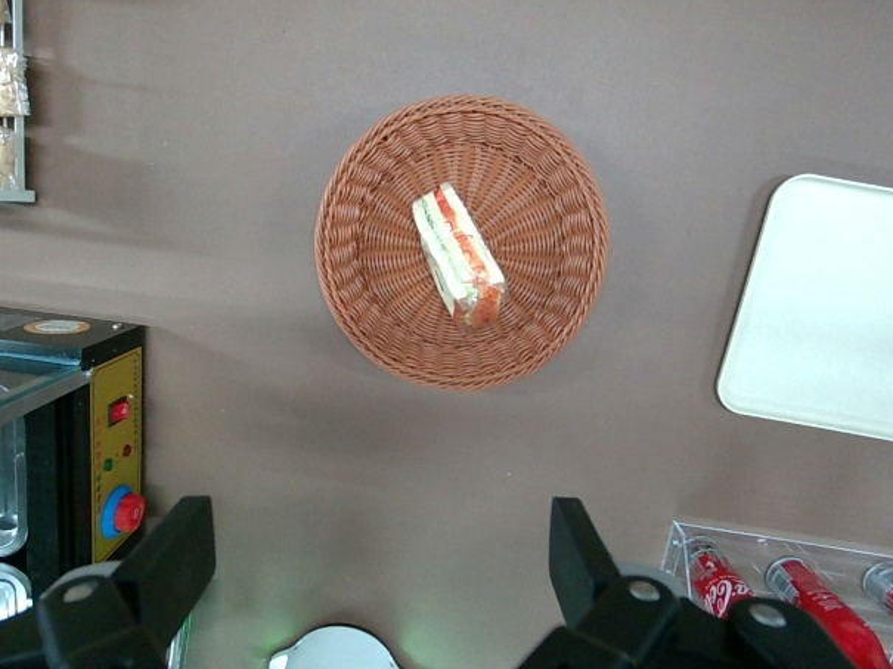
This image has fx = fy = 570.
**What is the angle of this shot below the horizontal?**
77°

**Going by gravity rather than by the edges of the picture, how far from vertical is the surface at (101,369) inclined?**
0°

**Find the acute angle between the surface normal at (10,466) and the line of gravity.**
16°

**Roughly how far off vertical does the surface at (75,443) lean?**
43°

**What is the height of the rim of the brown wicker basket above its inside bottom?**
4.4 centimetres

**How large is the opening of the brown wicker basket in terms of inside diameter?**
27.7 centimetres

